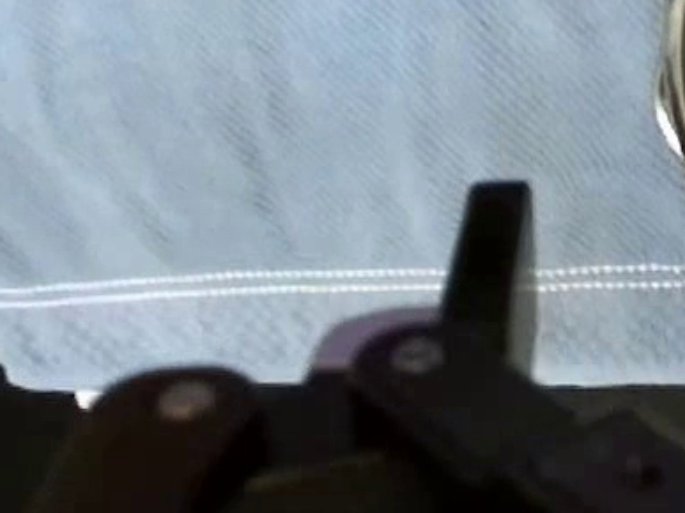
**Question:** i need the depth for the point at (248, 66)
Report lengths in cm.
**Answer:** 62.0 centimetres or so.

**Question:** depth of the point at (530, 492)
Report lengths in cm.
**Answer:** It's 9.2 centimetres away.

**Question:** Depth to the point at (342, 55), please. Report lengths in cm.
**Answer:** Approximately 59.6 centimetres.

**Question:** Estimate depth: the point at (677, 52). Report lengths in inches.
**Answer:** Roughly 16.3 inches.

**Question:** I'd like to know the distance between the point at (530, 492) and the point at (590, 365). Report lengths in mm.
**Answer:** They're about 544 millimetres apart.

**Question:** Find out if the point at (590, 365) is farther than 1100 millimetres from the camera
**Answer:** No.

